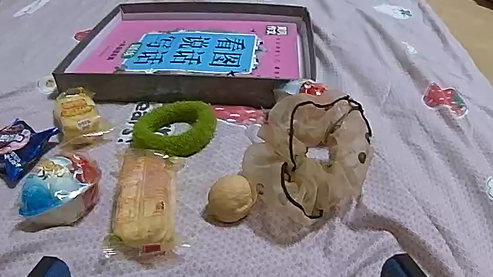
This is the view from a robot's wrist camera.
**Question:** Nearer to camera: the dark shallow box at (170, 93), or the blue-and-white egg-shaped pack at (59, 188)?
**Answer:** the blue-and-white egg-shaped pack

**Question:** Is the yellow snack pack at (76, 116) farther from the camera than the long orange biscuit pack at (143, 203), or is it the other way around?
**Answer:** the yellow snack pack

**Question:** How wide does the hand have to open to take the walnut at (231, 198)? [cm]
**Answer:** around 3 cm

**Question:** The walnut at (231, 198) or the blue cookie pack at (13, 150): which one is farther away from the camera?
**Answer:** the blue cookie pack

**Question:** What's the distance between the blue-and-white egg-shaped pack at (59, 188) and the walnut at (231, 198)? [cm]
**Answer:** around 12 cm

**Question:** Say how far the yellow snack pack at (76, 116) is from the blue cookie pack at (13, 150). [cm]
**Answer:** around 7 cm

